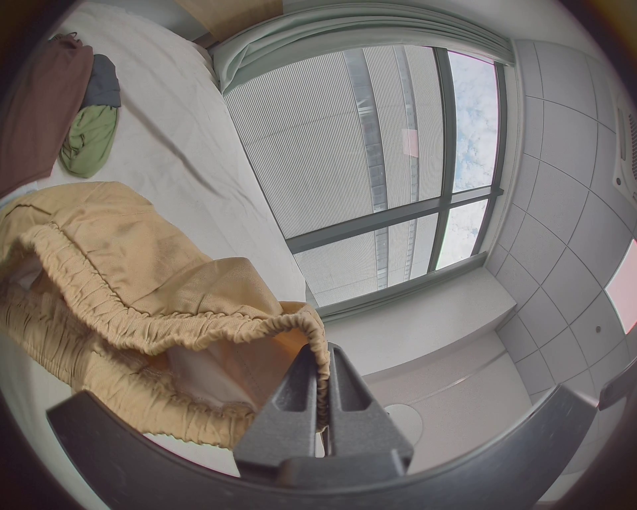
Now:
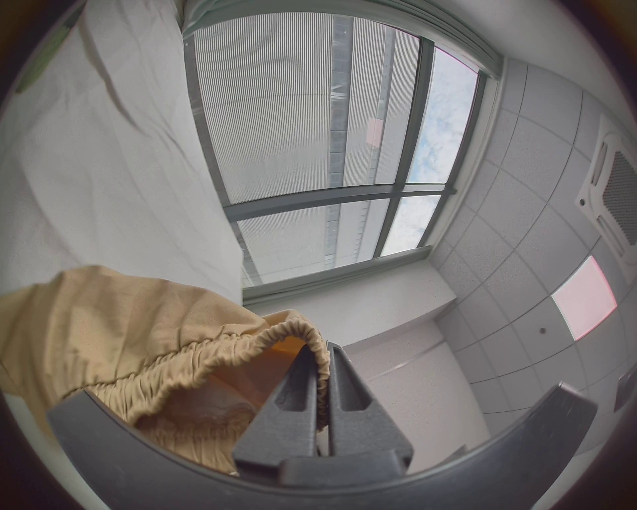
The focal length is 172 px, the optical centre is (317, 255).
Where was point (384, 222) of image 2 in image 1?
[435, 232]
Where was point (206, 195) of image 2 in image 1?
[273, 234]
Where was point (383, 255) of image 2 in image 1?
[439, 267]
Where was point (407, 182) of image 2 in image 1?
[454, 190]
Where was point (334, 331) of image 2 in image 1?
[393, 349]
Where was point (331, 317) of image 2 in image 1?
[390, 334]
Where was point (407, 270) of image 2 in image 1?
[464, 280]
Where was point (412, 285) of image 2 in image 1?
[470, 295]
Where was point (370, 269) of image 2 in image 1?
[427, 283]
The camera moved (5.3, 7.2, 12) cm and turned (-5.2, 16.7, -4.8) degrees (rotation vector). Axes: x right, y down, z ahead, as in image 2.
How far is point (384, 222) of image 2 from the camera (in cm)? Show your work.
Same point in image 1: (435, 232)
Lens distortion: too large to triangulate
Depth ≈ 185.0 cm
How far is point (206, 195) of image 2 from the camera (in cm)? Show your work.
Same point in image 1: (273, 234)
Lens distortion: too large to triangulate
Depth ≈ 84.4 cm
